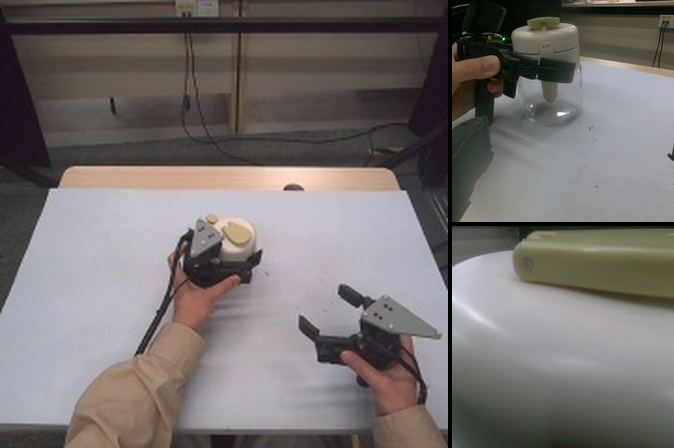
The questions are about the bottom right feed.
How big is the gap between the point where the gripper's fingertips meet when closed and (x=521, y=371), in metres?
0.069

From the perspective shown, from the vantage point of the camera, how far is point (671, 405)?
43mm

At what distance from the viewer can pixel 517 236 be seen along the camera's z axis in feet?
4.475

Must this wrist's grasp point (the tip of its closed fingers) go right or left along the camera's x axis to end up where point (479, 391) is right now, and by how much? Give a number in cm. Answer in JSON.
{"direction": "left", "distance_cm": 1.7}

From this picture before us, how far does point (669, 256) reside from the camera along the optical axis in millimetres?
58

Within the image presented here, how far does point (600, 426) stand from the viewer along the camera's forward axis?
0.043 metres

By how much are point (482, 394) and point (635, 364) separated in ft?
0.118

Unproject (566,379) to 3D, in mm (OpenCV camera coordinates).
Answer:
(1, 9, 45)

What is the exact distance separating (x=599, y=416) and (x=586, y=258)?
0.045 metres

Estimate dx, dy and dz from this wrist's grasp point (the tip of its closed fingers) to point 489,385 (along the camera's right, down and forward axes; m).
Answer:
(-0.014, 0.004, -0.068)

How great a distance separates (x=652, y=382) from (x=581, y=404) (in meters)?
0.015

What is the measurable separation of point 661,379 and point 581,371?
0.017 metres

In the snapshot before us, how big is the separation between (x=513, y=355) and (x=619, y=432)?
0.028 metres

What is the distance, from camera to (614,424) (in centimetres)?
4.3

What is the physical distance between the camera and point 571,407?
4.4 centimetres

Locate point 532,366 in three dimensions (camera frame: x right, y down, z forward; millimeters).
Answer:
(-7, 7, 46)

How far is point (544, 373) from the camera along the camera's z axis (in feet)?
0.148

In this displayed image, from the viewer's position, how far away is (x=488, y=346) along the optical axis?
1.89 inches

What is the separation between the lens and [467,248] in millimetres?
1197

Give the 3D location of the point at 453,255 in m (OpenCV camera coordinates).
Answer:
(-0.676, -0.507, 1.168)
